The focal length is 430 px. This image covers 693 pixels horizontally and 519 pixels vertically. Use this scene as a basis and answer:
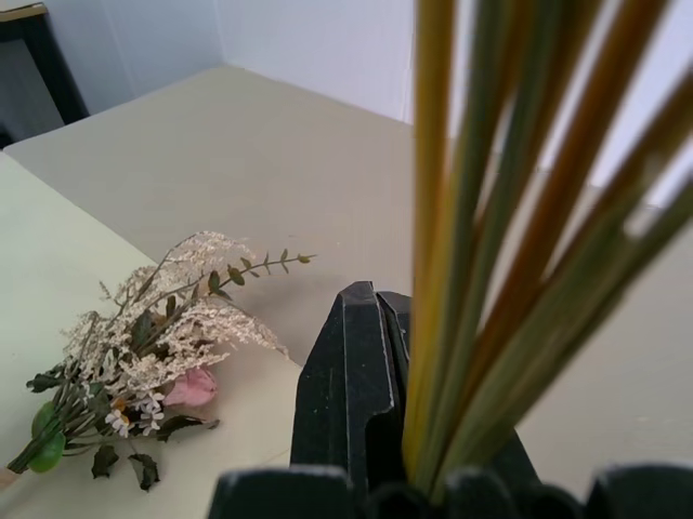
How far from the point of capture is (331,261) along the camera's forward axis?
1.481 ft

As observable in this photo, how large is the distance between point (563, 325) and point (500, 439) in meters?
0.022

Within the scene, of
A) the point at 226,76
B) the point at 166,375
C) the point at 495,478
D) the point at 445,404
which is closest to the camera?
the point at 495,478

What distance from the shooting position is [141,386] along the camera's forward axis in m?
0.275

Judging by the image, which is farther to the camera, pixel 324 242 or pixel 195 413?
pixel 324 242

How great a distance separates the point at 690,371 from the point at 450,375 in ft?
1.362

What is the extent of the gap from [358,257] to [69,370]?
0.275 metres

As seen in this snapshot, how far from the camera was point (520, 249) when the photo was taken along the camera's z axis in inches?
2.82

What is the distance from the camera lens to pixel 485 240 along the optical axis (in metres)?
0.067

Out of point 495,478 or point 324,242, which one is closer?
point 495,478

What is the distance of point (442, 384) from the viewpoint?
68 mm

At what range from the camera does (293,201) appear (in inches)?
21.09

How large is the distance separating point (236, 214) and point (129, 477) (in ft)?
0.992

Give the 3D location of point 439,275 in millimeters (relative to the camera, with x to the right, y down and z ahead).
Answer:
(16, 3, 71)

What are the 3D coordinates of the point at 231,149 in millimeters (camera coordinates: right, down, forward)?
(-161, -162, 633)

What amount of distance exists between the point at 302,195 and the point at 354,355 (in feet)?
1.588

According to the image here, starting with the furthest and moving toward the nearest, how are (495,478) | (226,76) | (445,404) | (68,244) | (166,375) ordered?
1. (226,76)
2. (68,244)
3. (166,375)
4. (445,404)
5. (495,478)

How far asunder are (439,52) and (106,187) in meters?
0.579

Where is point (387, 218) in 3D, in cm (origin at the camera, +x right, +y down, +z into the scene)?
(5.6, -4.8, 51.2)

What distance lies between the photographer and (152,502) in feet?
0.913

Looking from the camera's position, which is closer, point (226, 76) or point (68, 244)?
point (68, 244)

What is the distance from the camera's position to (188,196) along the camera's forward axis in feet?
1.775

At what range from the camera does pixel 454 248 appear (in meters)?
0.068
